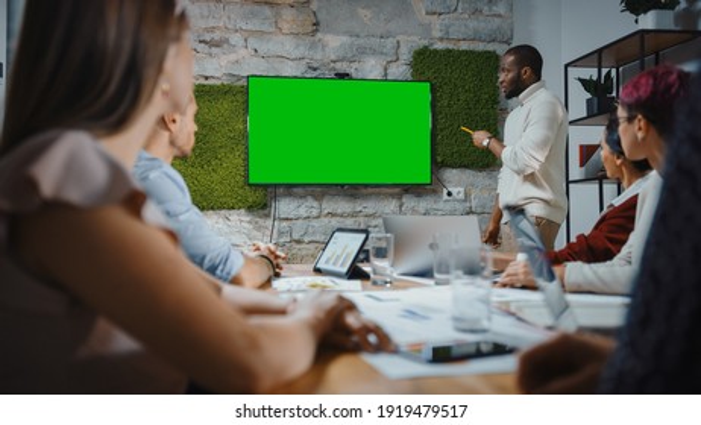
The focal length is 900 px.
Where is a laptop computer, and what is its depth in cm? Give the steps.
Location: (554, 290)
Opposite edges: (507, 208), (601, 333)
Apparent span = √((601 - 507)² + (333 - 208)²) = 156 px
True span ≈ 29.0 cm
Distance = focal length × true span / apparent span = 900 × 29.0 / 156 = 167.3 cm
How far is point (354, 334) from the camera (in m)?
1.580
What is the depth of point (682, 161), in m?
1.062
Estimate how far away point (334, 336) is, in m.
1.585
